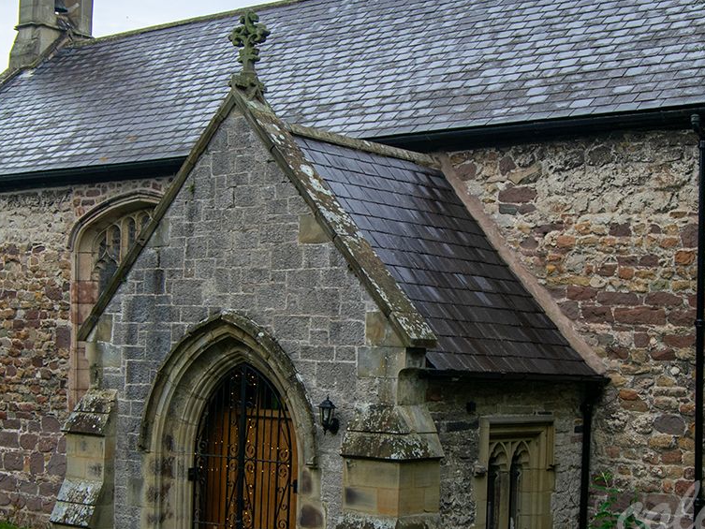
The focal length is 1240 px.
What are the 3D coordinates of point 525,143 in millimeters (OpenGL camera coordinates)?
(1849, 1283, -13250)

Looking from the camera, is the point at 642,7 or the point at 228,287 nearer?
the point at 228,287

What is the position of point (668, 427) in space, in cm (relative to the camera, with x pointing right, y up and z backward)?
(310, -160, -1205)

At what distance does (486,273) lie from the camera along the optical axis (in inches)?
492

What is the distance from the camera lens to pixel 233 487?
11.8 metres

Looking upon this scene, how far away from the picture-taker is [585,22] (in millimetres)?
14332

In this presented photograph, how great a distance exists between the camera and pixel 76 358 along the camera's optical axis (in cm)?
1792

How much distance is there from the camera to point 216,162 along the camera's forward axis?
37.6ft

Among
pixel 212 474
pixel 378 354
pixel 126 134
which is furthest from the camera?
pixel 126 134

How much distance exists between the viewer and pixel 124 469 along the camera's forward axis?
12.0 metres

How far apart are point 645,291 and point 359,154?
10.5 feet

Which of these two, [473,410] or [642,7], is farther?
[642,7]

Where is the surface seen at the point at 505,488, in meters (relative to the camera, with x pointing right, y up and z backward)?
(1.40, -2.05, -11.29)

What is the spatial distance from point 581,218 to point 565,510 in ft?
9.84

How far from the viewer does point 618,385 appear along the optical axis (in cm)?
1239

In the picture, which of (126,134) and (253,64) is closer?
(253,64)

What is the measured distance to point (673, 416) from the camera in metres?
12.0

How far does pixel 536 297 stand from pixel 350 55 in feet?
17.1

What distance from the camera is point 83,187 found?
1772 cm

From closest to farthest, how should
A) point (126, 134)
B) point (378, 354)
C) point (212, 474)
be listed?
point (378, 354) < point (212, 474) < point (126, 134)

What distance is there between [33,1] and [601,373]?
1387 cm

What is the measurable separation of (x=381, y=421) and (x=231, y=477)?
2.42 m

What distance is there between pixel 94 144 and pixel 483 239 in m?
7.14
